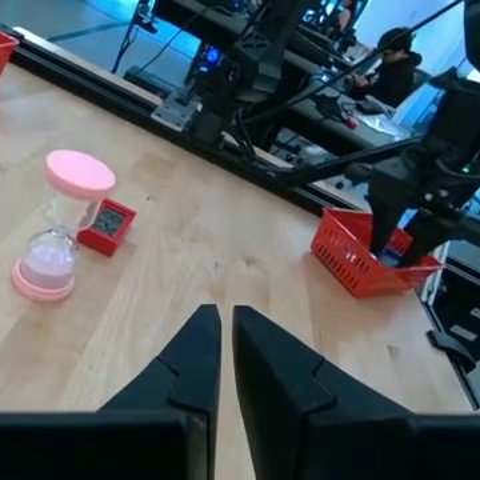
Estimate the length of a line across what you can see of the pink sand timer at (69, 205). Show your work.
Actual size ≈ 10.6 cm
Edges: (42, 300), (85, 153)
Apparent size = √((85 - 42)² + (300 - 153)²) = 153 px
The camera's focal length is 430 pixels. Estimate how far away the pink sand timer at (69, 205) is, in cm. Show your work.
Distance = focal length × actual size / apparent size = 430 × 10.6 / 153 = 29.8 cm
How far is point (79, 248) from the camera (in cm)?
36.5
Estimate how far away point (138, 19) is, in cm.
108.1
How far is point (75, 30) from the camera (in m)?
4.251
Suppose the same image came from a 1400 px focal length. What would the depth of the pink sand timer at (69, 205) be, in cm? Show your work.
Distance = focal length × actual size / apparent size = 1400 × 10.6 / 153 = 97.0 cm
